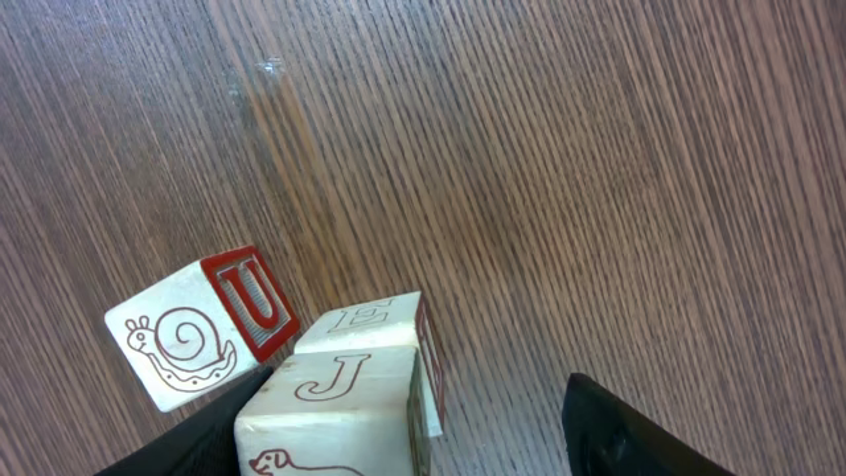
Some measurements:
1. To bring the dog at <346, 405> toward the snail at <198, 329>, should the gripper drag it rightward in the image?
no
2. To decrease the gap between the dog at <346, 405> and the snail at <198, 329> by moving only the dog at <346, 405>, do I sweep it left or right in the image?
left
